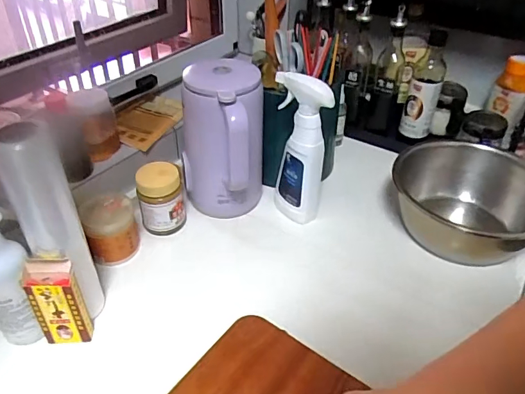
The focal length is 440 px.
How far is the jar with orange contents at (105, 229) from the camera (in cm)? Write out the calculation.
Edges: (101, 195), (121, 263)
Actual size ≈ 11.6 cm
Size in pixels = sqrt((121 - 101)^2 + (263 - 195)^2) = 71 px
Distance = focal length * actual size / size in pixels = 440 * 11.6 / 71 = 71.9 cm
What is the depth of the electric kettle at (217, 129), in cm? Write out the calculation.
Edges: (223, 58), (223, 219)
Actual size ≈ 27.3 cm
Size in pixels = 219 - 58 = 161 px
Distance = focal length * actual size / size in pixels = 440 * 27.3 / 161 = 74.6 cm
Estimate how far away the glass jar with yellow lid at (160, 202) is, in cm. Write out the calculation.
Edges: (156, 161), (165, 235)
Actual size ≈ 13.0 cm
Size in pixels = sqrt((165 - 156)^2 + (235 - 161)^2) = 75 px
Distance = focal length * actual size / size in pixels = 440 * 13.0 / 75 = 76.3 cm
